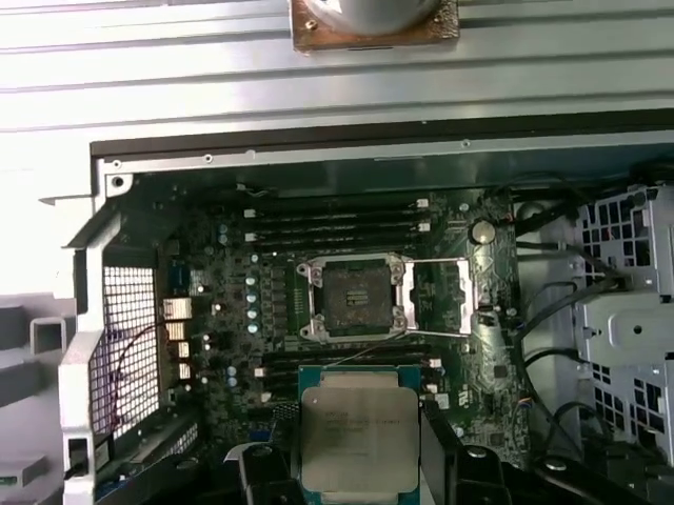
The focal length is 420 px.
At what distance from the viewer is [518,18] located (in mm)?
396

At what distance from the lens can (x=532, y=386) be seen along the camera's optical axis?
1.163 feet

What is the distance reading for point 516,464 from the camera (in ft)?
1.180

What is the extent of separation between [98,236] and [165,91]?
0.221 metres

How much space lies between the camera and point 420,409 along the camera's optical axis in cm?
15.0

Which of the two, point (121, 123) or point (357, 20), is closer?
point (357, 20)

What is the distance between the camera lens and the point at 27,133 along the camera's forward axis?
1.309 ft

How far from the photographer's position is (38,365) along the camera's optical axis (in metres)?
0.383

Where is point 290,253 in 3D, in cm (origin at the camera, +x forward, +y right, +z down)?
(36.8, -3.9, -0.3)

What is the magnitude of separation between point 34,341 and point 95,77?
0.252m

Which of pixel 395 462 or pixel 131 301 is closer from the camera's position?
pixel 395 462

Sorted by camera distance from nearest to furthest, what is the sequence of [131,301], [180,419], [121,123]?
[131,301], [180,419], [121,123]

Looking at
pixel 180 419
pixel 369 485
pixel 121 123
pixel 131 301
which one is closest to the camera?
pixel 369 485

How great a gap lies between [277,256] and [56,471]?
0.285 m

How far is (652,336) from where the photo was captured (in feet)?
0.927

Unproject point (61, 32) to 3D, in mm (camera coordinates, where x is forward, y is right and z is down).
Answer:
(402, -266, -219)

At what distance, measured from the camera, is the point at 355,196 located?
1.210ft

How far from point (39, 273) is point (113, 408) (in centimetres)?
21.9

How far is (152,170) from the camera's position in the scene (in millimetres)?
223

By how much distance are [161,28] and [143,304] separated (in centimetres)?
27.3

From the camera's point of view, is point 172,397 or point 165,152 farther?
point 172,397

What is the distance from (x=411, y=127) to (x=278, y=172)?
0.106m

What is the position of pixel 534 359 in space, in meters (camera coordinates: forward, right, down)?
(0.367, 0.176, 0.091)
